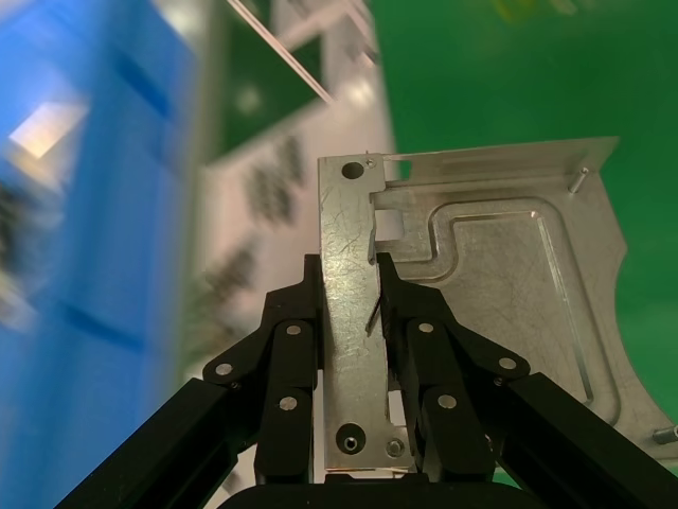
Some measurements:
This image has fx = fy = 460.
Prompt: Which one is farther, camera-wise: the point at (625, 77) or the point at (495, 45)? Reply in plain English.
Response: My answer is the point at (495, 45).

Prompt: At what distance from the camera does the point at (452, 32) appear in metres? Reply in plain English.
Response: I'd estimate 0.531 m.

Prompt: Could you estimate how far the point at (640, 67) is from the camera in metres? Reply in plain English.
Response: Estimated at 0.404 m.

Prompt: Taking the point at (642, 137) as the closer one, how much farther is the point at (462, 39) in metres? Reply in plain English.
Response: 0.139 m more distance.

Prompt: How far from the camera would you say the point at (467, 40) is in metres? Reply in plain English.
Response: Maybe 0.515 m.

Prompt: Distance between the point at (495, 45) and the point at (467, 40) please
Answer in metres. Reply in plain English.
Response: They're about 0.035 m apart.

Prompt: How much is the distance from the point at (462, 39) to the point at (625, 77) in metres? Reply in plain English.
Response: ~0.179 m

